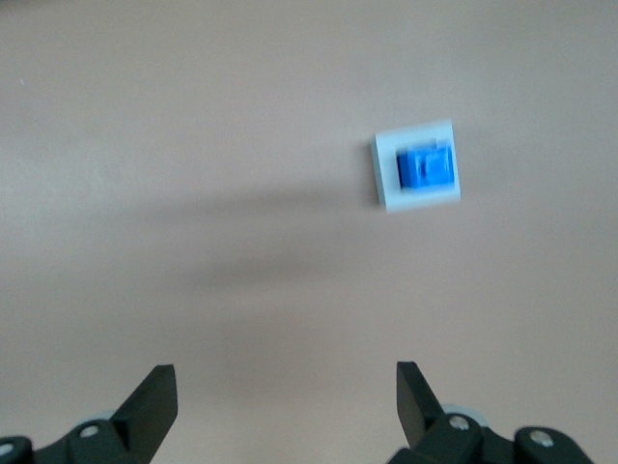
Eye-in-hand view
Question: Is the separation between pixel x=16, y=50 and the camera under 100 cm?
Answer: Yes.

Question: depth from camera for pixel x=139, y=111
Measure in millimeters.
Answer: 531 mm.

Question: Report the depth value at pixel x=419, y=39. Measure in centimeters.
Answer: 50.1 cm.

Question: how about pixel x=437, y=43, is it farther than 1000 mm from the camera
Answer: No.

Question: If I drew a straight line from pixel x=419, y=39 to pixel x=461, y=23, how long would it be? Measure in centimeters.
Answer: 5.8 cm.

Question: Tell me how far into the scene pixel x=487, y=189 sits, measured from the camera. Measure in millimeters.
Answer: 527 mm.

